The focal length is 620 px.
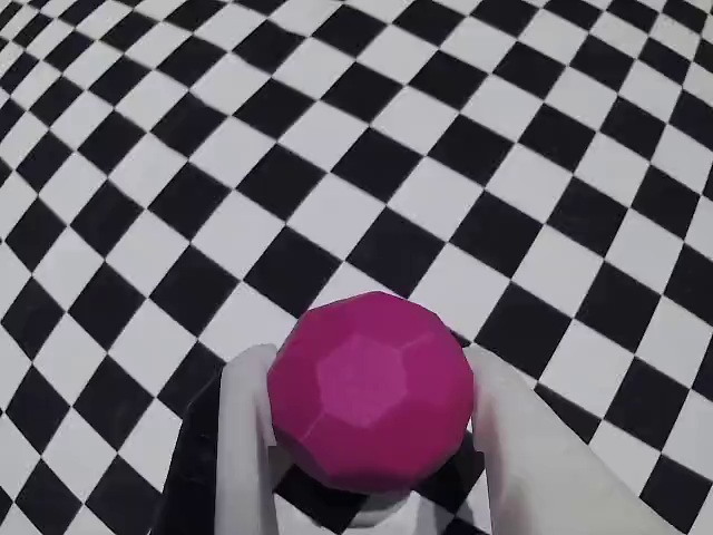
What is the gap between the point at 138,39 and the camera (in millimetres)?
201

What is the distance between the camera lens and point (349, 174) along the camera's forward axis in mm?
176

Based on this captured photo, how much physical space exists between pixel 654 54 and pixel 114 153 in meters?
0.197

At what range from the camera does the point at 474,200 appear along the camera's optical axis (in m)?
0.173

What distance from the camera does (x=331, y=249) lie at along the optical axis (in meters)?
0.166

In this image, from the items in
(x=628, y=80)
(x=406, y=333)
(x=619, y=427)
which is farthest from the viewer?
(x=628, y=80)

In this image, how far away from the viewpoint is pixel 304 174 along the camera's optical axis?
0.577 ft

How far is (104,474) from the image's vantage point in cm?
13.9

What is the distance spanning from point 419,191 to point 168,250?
0.075 m

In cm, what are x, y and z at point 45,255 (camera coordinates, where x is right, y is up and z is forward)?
(-11.3, 0.2, 16.4)

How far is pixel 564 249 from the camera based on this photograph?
0.167 meters

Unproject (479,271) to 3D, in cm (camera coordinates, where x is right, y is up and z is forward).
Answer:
(2.1, -0.2, 16.4)

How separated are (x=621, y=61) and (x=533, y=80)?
38 mm

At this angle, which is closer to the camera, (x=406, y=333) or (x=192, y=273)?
(x=406, y=333)

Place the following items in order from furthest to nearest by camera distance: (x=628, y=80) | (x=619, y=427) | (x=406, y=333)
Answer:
(x=628, y=80) > (x=619, y=427) > (x=406, y=333)

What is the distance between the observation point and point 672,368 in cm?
15.2

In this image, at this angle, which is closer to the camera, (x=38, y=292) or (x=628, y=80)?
(x=38, y=292)

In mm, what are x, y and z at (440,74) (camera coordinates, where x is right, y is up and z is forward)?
(13, 62, 192)

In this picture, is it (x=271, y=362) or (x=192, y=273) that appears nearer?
(x=271, y=362)

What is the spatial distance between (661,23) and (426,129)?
0.379 feet

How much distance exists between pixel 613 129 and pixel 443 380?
0.121 meters

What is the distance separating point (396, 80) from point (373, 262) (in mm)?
64

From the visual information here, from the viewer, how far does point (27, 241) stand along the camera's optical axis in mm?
165
